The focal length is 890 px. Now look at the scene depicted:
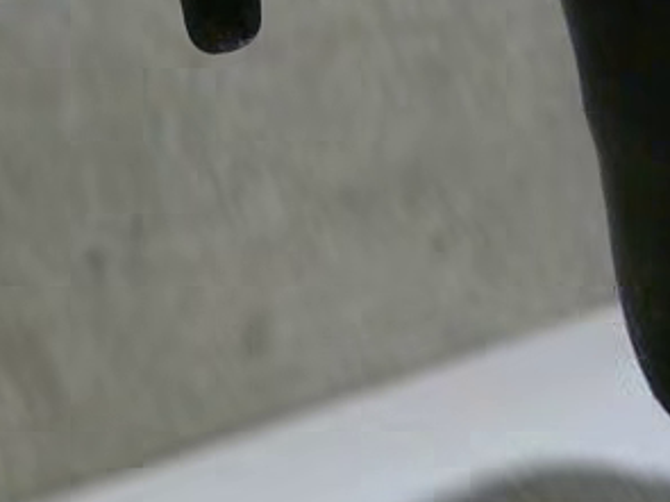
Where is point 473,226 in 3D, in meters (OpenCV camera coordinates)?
(0.120, -0.022, 0.814)

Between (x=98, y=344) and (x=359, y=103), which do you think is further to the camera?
(x=359, y=103)

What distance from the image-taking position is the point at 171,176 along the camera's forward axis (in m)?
0.637

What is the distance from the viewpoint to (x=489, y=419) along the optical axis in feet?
2.076

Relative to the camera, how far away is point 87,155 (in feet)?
1.965

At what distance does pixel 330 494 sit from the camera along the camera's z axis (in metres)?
0.530

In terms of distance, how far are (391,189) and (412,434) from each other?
0.226m

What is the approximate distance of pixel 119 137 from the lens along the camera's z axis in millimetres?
614

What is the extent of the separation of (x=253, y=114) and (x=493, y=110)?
10.25 inches

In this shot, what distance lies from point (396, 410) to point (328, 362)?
67 millimetres

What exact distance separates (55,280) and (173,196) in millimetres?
108

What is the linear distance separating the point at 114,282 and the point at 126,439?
108 millimetres

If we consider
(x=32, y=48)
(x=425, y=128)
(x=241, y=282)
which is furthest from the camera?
(x=425, y=128)

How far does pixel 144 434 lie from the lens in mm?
608

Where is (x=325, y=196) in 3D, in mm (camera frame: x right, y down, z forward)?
(-9, -43, 719)

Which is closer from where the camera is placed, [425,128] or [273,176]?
[273,176]

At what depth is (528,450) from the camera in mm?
565

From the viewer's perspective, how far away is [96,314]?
59.4 centimetres

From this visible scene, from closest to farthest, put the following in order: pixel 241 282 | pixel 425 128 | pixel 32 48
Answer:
pixel 32 48 < pixel 241 282 < pixel 425 128

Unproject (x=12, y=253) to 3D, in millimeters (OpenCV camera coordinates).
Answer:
(-211, 1, 562)

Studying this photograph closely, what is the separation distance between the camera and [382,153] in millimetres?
756

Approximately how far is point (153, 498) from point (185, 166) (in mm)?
237

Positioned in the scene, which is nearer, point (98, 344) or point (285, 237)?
point (98, 344)
